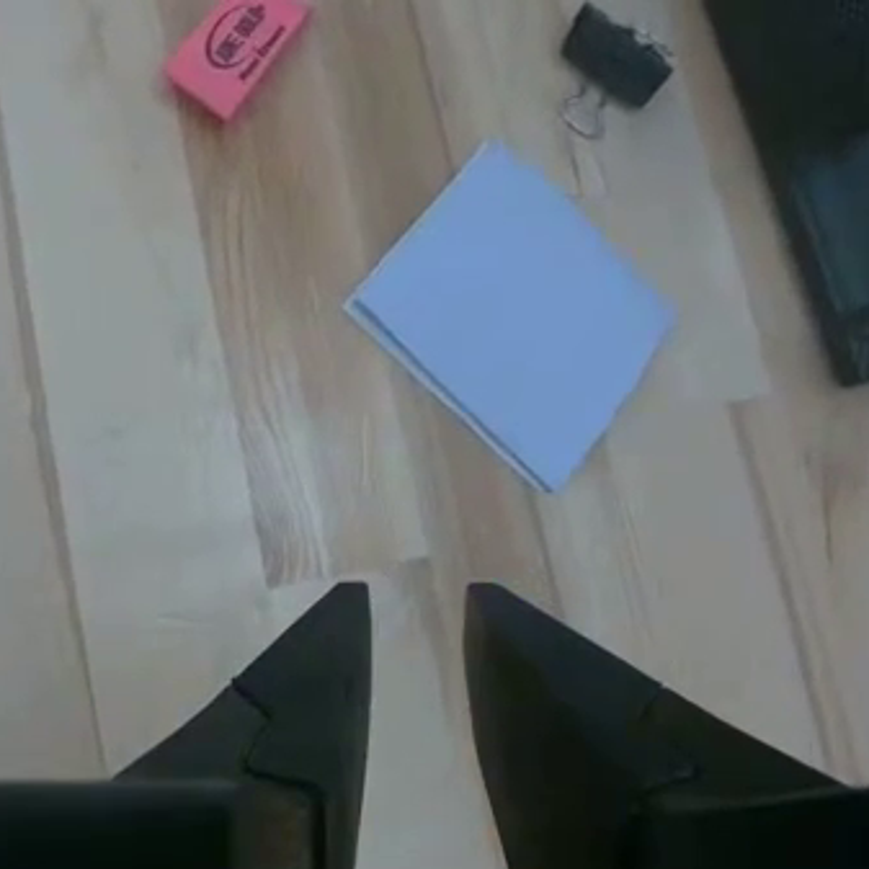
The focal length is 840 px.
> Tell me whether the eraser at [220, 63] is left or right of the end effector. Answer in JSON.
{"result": "left"}
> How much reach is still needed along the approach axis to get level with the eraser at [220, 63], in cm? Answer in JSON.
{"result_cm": 15}
